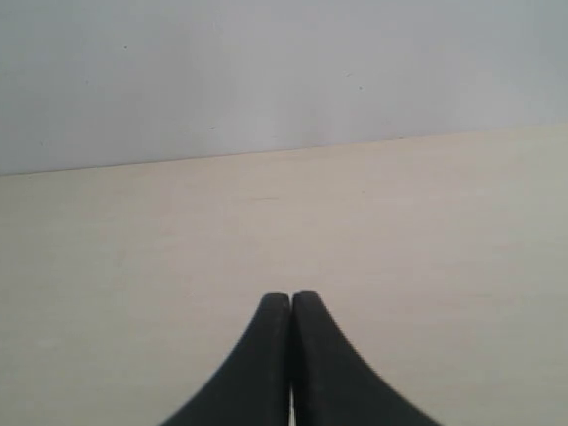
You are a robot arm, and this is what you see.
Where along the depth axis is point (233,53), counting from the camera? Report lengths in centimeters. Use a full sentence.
From where the picture was taken, point (233,53) is about 62.9 centimeters away.
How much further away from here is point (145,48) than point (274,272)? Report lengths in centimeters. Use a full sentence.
The offset in depth of point (145,48) relative to point (274,272) is 15.2 centimeters.
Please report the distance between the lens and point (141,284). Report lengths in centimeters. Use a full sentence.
In this image, the depth of point (141,284) is roughly 47.5 centimeters.
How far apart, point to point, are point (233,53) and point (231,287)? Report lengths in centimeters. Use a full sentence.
distance from point (233,53) to point (231,287) is roughly 32.5 centimeters
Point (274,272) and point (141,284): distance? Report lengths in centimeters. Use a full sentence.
The estimated distance from point (141,284) to point (274,272) is 12.8 centimeters.
